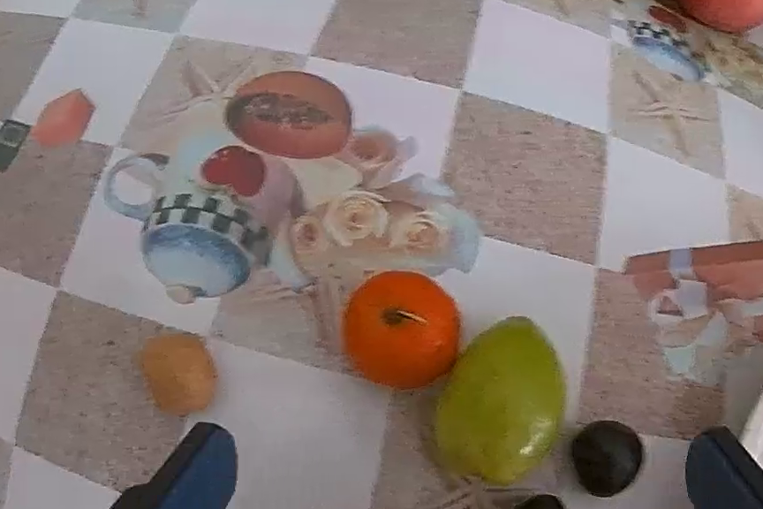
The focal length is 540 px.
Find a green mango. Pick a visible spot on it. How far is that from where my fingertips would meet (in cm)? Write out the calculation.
Where the fingertips would meet: at (455, 409), depth ≈ 13.1 cm
Green mango: at (502, 398), depth ≈ 15.1 cm
Forward = object depth - fingertip depth = 15.1 - 13.1 = 2.0 cm
Right of the fingertips ≈ 1.3 cm
Down from the fingertips ≈ 0.2 cm
Distance = sqrt(forward^2 + right^2 + down^2) = sqrt(2.0^2 + 1.3^2 + 0.2^2) = 2.4 cm
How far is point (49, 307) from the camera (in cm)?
16.0
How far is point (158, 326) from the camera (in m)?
0.17
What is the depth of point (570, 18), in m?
0.25
